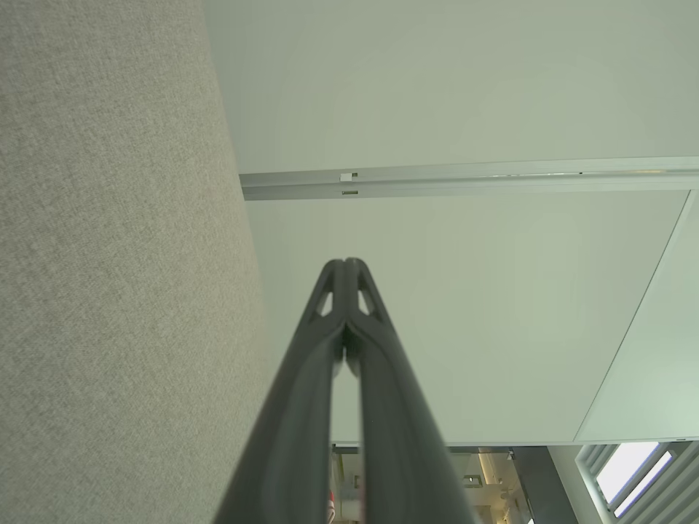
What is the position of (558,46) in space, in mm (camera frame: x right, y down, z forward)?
(369, -381, 609)

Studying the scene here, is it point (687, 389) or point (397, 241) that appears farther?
point (687, 389)

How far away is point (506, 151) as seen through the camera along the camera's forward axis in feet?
2.350

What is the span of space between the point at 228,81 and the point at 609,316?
41.77 inches

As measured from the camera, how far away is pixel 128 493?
0.209m

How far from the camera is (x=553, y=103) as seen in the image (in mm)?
663

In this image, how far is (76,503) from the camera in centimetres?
17.3

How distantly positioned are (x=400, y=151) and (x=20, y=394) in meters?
0.691

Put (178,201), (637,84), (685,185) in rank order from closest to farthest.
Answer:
(178,201), (637,84), (685,185)

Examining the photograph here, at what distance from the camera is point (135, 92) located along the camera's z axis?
0.706ft

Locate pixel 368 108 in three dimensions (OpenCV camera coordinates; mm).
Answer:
(39, -299, 672)

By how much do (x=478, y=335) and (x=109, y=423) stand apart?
0.939 metres

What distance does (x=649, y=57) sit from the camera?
2.006 ft

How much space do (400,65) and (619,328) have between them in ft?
2.888

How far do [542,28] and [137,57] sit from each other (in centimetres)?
66.3

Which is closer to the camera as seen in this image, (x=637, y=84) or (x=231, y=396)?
(x=231, y=396)

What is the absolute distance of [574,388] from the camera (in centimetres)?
108.3

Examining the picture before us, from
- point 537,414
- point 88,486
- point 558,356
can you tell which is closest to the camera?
point 88,486

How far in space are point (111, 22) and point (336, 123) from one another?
0.530 m

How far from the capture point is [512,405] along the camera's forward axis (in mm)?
1140

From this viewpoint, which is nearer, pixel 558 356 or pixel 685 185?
pixel 685 185

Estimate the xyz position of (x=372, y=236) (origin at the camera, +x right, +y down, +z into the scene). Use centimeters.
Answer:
(5.7, -6.3, 84.2)

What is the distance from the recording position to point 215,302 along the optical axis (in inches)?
12.99
